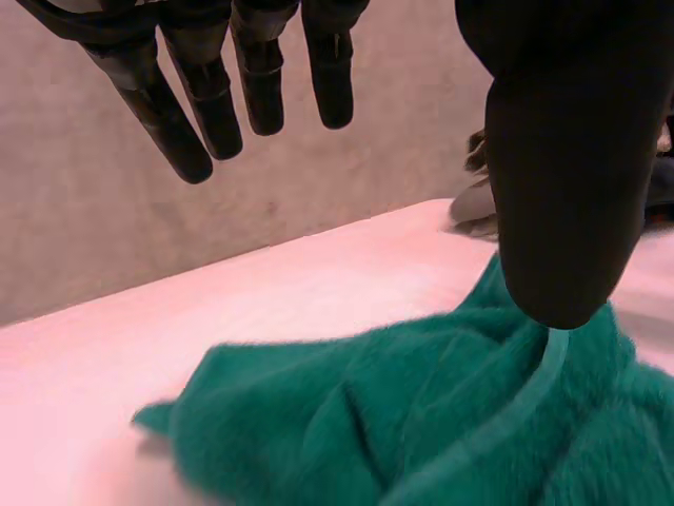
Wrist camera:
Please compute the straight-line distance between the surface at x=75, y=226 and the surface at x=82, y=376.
about 283mm
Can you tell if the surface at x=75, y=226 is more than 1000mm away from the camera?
no
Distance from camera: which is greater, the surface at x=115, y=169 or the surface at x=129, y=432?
the surface at x=115, y=169
